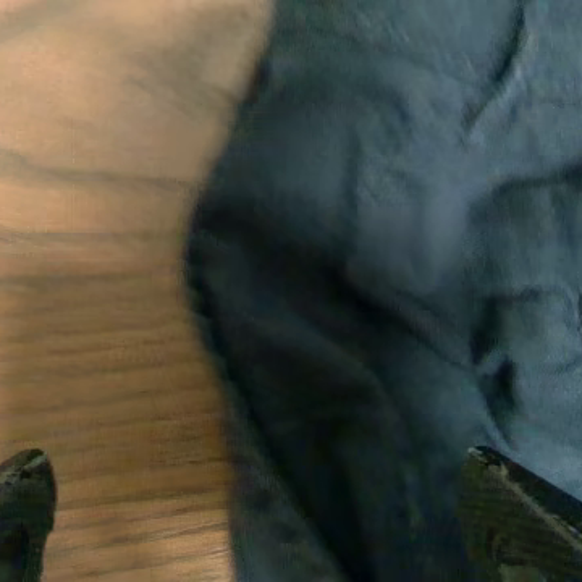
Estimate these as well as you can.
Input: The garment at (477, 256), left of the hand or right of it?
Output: right
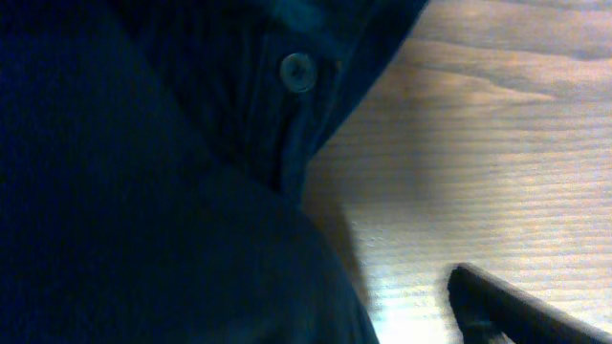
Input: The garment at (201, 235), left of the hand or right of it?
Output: left
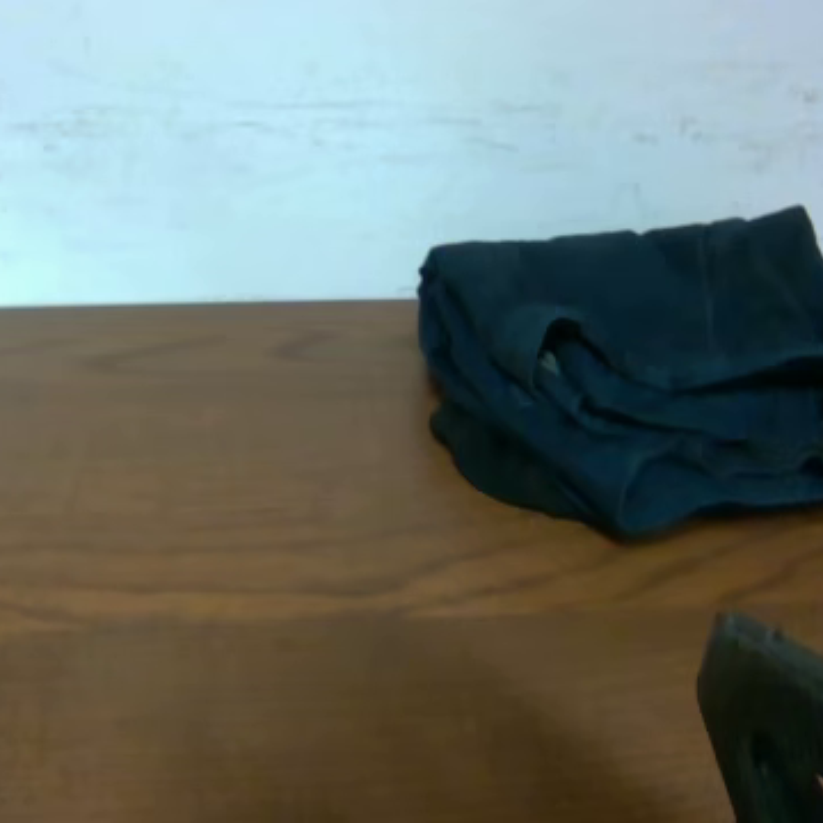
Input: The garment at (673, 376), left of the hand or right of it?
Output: right
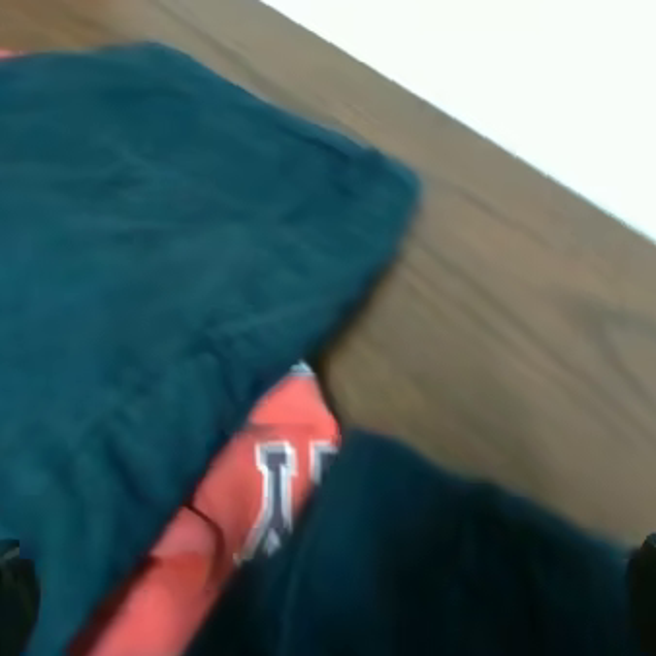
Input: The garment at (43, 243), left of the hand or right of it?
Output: left
